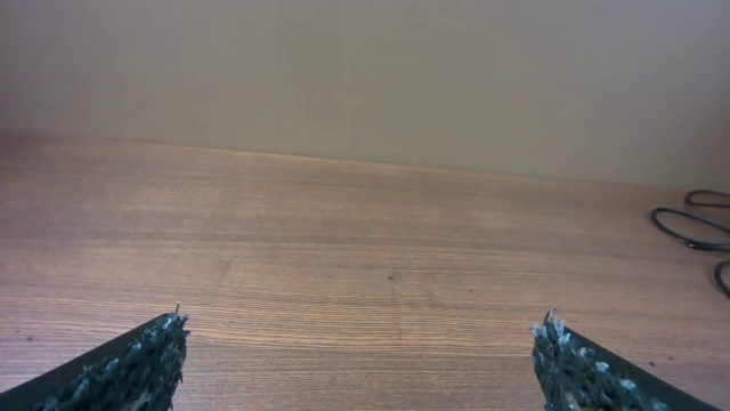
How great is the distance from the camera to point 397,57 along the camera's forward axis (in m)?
0.555

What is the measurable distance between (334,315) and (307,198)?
0.210 m

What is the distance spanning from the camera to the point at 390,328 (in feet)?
1.057

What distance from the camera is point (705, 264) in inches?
18.89

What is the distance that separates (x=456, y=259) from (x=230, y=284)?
242 millimetres

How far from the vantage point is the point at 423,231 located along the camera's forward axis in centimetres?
46.5

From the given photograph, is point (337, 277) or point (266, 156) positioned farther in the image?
point (266, 156)

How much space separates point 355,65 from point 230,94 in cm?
19.6

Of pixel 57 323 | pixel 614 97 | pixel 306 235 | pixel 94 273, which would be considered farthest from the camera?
pixel 614 97

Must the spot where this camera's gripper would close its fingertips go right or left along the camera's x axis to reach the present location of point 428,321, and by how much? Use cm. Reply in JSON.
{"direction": "right", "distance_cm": 5.8}

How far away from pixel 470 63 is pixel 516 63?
0.235ft

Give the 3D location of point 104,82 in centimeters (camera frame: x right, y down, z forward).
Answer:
(-39.2, -18.5, 54.8)

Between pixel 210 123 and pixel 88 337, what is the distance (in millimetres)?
390

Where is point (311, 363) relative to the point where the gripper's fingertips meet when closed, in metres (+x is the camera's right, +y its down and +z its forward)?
(-0.040, 0.086, 0.187)

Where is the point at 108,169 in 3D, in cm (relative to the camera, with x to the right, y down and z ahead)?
(-35.1, -5.1, 50.1)

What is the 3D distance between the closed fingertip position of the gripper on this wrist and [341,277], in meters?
0.280

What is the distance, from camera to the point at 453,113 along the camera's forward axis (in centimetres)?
60.3

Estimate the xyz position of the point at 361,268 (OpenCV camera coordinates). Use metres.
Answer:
(-0.005, 0.065, 0.386)

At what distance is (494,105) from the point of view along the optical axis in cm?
60.0

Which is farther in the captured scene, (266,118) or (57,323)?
(266,118)

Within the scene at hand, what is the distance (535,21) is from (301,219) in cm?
44.4

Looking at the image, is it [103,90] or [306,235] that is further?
[103,90]

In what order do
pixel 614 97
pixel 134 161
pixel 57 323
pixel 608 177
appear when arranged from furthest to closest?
pixel 608 177 → pixel 614 97 → pixel 134 161 → pixel 57 323

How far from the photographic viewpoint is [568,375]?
0.081 m

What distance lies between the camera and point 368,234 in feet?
1.452

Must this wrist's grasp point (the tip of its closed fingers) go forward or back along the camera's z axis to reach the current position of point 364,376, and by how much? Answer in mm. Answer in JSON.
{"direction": "forward", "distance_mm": 184}

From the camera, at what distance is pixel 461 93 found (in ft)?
1.923
